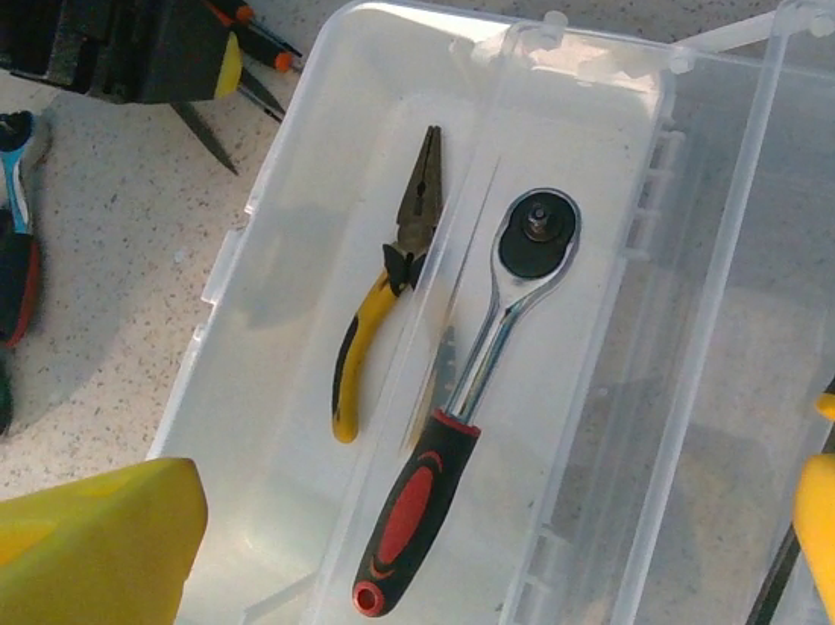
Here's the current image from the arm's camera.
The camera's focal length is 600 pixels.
[request] depth from camera for the case at 281,223
[reply] roughly 0.263 metres
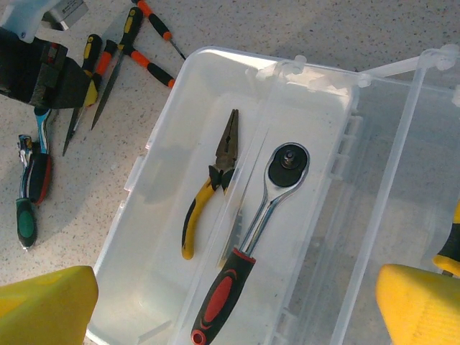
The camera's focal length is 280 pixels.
[request] depth from camera for the red-and-black ratchet at 249,250
[reply] roughly 0.188 metres
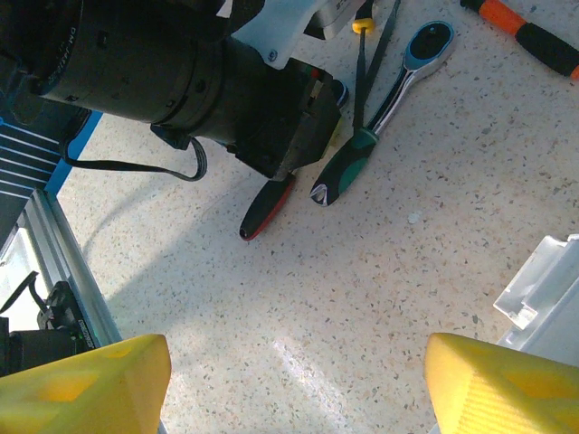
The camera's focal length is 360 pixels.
[request] depth from camera for the green-handled ratchet
[reply] roughly 0.257 metres
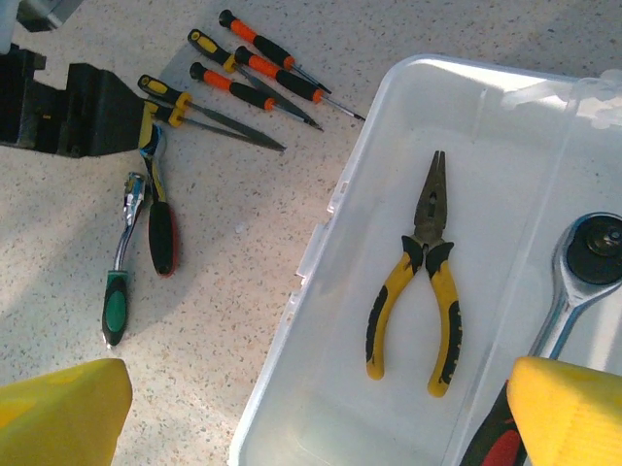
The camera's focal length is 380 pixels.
[request] depth from camera for the case at 506,165
[reply] roughly 0.260 metres
